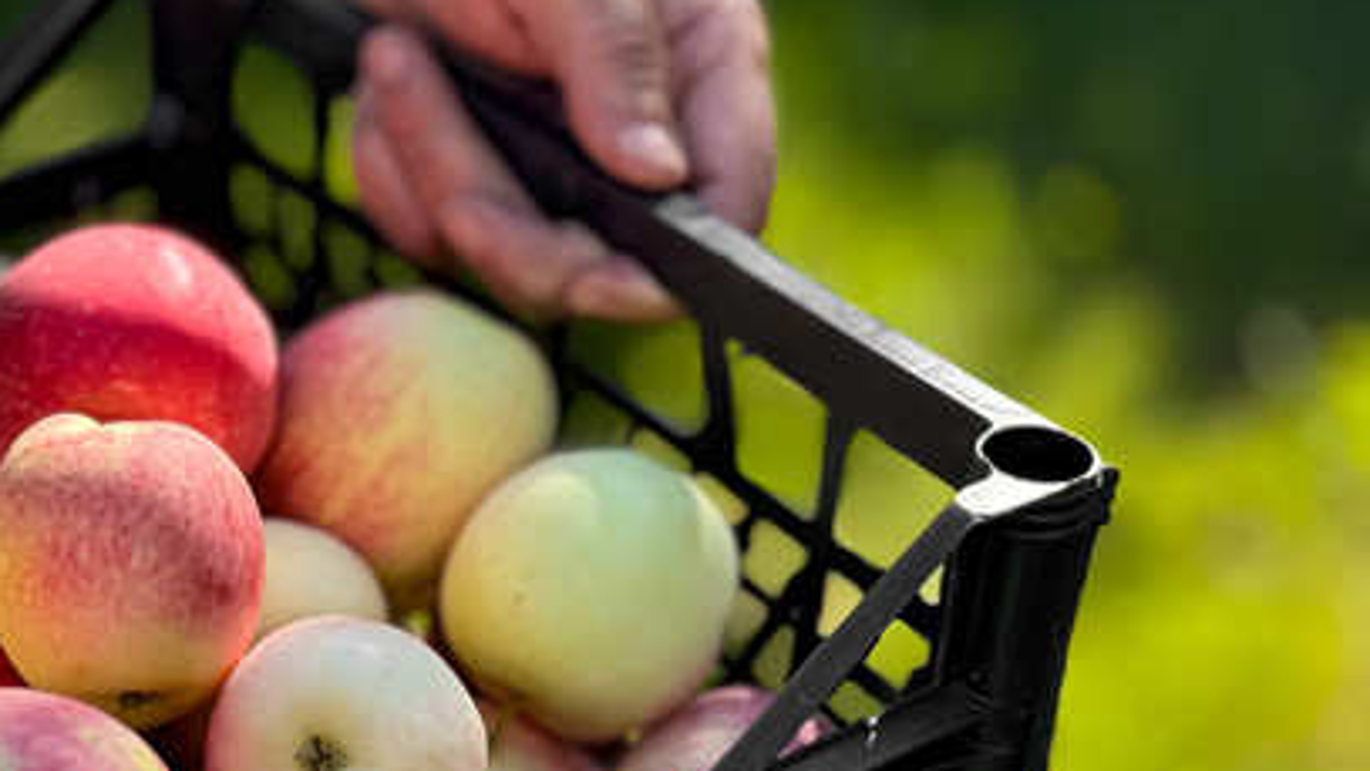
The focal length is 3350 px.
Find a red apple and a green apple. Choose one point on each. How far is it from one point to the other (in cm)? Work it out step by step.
Red apple: pixel (122, 341), depth: about 70.3 cm
Green apple: pixel (590, 590), depth: about 70.3 cm
Offset across the image: about 11.1 cm
Depth offset = 70.3 - 70.3 = 0.0 cm
Straight-line distance = sqrt(offset across the image^2 + depth offset^2) = sqrt(11.1^2 + 0.0^2) = 11.1 cm
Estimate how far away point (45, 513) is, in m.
0.65
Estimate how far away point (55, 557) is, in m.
0.65
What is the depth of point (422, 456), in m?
0.74
